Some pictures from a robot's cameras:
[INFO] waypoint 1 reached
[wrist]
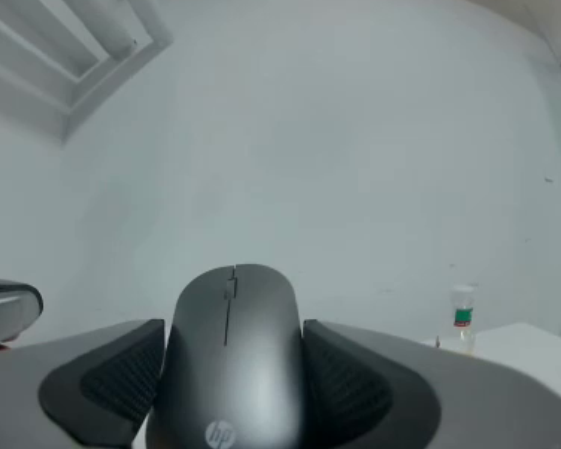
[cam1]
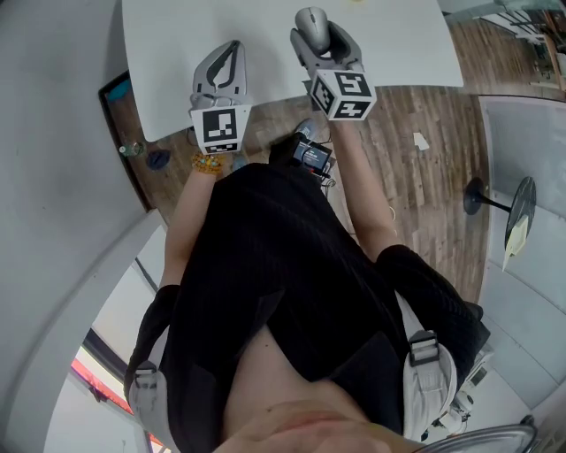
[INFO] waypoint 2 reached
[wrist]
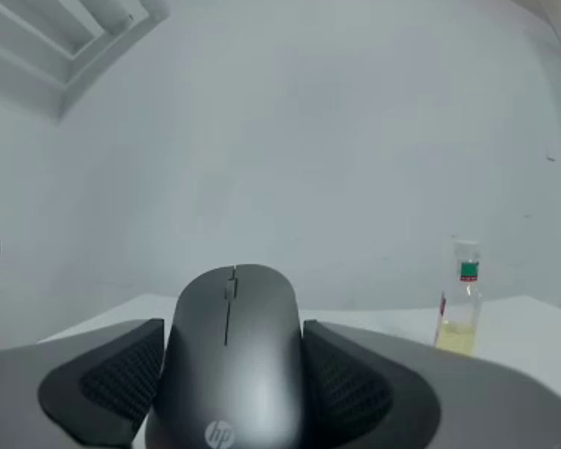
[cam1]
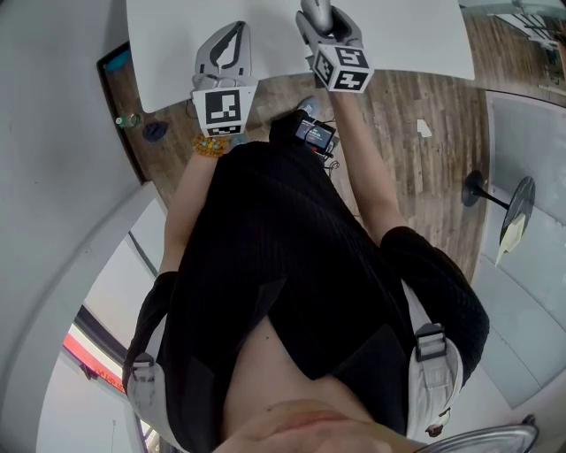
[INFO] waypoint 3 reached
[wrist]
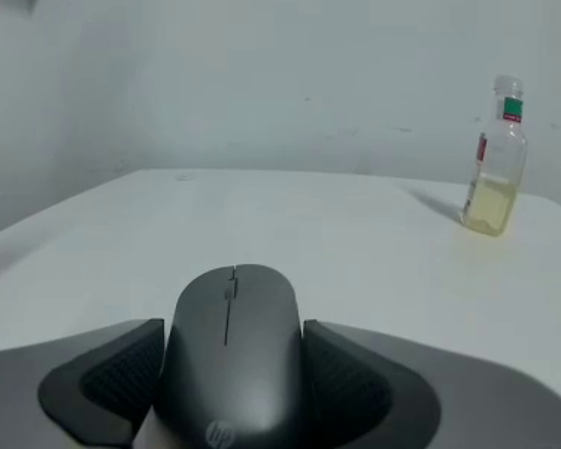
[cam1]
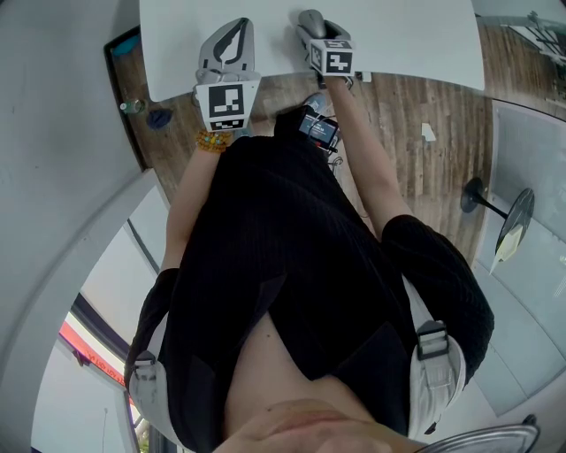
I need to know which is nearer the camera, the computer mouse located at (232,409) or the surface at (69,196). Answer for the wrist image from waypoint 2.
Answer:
The computer mouse located at (232,409).
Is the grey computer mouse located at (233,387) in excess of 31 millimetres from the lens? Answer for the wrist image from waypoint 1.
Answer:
Yes.
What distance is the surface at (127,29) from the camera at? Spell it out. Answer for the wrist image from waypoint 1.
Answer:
Six hundred fifteen millimetres.
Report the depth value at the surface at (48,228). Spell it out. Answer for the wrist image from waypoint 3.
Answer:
Two hundred twenty-two millimetres.
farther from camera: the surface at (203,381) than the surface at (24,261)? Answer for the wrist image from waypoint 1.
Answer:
No.
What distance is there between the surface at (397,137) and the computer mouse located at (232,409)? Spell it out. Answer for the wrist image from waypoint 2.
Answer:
Eight hundred ten millimetres.
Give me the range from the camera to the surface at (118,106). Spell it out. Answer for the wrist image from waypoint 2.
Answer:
Six hundred thirty-one millimetres.
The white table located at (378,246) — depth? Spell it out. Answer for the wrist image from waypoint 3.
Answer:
Two hundred forty-four millimetres.
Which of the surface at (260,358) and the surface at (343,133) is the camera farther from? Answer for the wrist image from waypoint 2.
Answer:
The surface at (343,133).
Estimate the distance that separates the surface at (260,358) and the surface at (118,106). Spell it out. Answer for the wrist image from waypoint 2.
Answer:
Nine hundred forty-one millimetres.
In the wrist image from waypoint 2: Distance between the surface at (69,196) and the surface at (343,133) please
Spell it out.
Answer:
One thousand forty-two millimetres.
